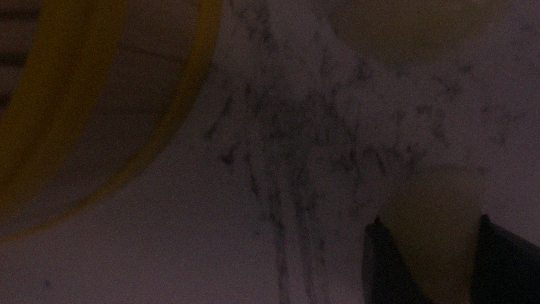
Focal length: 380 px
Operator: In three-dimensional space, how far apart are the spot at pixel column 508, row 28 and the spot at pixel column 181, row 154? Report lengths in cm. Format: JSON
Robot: {"estimate_cm": 11.5}
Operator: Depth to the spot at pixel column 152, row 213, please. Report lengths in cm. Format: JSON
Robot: {"estimate_cm": 14.6}
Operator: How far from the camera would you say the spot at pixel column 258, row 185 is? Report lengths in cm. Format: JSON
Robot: {"estimate_cm": 13.7}
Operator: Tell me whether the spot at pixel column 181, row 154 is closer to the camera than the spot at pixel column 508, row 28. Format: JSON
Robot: {"estimate": false}
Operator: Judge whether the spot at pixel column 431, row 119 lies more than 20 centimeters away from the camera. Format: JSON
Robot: {"estimate": false}
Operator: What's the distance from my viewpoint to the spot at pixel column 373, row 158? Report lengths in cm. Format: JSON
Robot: {"estimate_cm": 12.8}
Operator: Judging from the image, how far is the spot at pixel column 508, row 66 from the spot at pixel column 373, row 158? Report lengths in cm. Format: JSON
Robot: {"estimate_cm": 5.0}
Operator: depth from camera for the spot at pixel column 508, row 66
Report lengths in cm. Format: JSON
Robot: {"estimate_cm": 11.9}
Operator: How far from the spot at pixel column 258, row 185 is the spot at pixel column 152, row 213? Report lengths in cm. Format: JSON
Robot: {"estimate_cm": 4.3}
